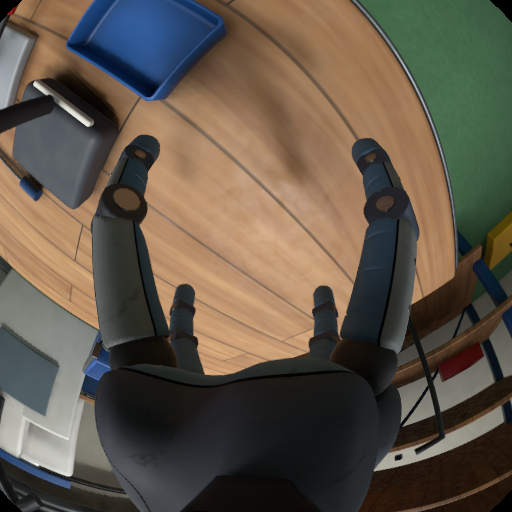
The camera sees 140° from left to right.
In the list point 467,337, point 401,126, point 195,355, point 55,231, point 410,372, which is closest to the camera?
point 195,355

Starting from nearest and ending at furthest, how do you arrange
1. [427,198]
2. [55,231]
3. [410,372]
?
1. [427,198]
2. [55,231]
3. [410,372]

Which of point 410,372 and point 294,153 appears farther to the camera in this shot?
point 410,372

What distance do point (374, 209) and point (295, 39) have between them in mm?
196

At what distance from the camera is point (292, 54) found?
0.426ft

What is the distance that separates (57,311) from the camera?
59.39 inches

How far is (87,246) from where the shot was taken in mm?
291

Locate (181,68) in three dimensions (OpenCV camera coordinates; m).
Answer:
(-0.064, -0.161, 0.120)

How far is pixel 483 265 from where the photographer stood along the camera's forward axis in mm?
891

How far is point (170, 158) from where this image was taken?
0.204 metres

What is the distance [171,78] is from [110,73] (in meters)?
0.066

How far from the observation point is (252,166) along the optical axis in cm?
21.4

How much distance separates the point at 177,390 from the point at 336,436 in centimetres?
3.1

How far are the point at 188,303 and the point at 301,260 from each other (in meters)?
0.195

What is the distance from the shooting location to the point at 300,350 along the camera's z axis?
1.800 ft

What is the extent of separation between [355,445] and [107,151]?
28.3cm

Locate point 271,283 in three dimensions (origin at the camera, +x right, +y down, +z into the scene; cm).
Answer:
(2.6, 4.6, 34.5)

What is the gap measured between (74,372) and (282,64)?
2649 mm

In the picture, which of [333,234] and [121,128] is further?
[333,234]

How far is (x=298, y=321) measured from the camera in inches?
16.99

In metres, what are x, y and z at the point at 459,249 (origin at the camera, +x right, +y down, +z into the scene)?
(1.688, -0.054, 1.147)

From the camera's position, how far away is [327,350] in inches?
4.38
